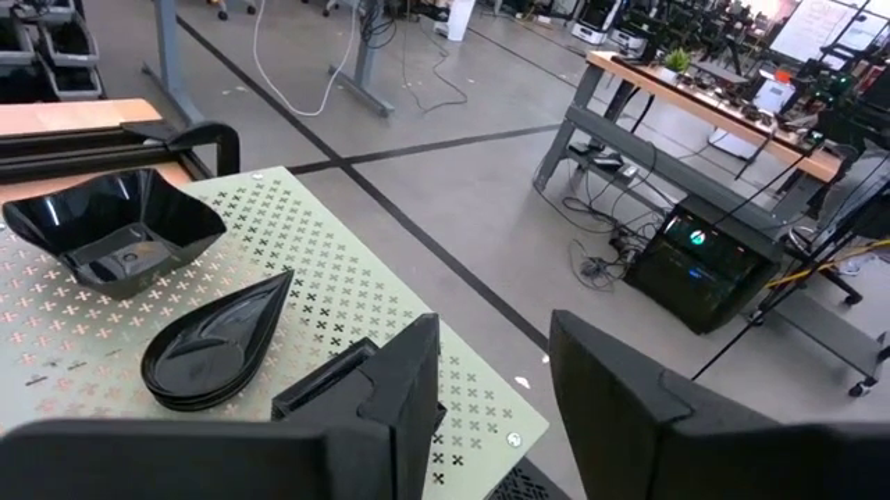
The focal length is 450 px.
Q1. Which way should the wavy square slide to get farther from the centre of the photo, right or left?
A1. left

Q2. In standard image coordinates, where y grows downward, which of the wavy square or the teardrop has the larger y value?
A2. the teardrop

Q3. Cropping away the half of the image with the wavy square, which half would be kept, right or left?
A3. right

